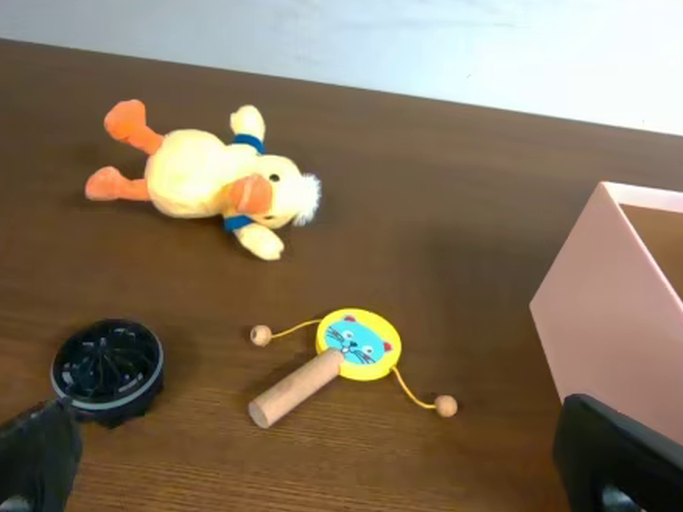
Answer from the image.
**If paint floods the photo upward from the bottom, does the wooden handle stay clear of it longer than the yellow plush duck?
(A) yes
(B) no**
B

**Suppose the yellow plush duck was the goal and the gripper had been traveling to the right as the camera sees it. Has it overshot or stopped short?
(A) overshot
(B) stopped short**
A

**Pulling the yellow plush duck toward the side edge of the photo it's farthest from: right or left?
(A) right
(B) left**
A

